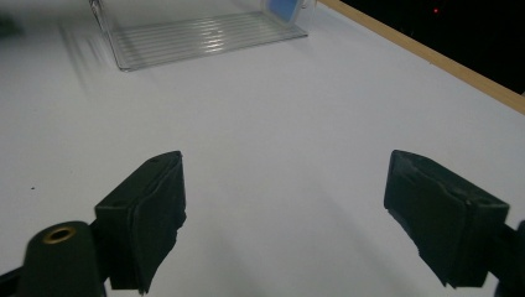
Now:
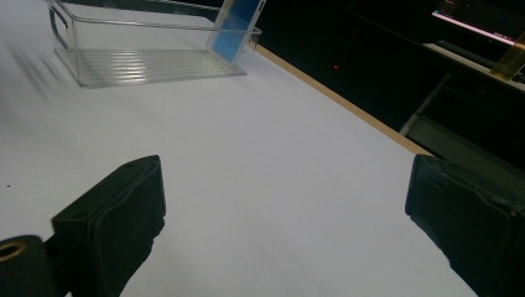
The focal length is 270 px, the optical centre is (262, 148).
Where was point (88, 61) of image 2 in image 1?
[132, 40]
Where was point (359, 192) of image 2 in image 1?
hidden
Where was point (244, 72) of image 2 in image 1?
[305, 33]
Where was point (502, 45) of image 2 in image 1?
out of view
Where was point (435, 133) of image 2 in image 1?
out of view
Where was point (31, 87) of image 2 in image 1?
[74, 75]
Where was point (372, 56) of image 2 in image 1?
out of view
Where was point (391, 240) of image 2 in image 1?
hidden
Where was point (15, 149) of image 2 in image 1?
[48, 146]
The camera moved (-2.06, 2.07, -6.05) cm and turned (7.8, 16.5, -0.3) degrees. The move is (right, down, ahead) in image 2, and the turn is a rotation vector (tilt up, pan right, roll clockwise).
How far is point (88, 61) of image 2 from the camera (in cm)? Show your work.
In image 1: (132, 40)
Lens distortion: small
Without the rotation = (132, 40) rotated by (-7.8, -16.5, 0.3) degrees = (28, 62)
Disparity in x = 28 - 88 = -60 px
Pixels from centre = 28 - 262 = -234 px
Depth = (focal length * move right - pixels from centre * move ahead) / disparity = (270 * (-2.06) - (-234) * (-6.05)) / (-60) = (-556.2 - 1415.7) / (-60) = -1971.9 / (-60) = 32.9 cm
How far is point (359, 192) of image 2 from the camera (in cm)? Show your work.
In image 1: hidden, so can't triangulate
Depth by eye: about 29.9 cm
